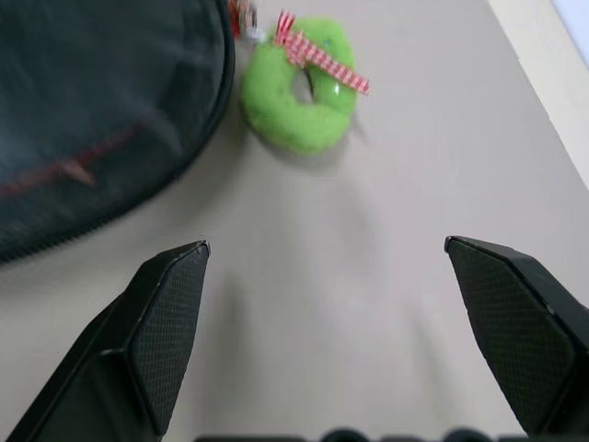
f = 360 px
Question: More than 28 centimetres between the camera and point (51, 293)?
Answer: No.

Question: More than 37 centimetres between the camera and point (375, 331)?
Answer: No.

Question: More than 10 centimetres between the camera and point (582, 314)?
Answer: No.

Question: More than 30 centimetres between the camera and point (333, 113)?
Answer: No.

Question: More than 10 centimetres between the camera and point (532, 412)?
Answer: No.

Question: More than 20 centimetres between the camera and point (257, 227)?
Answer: No.

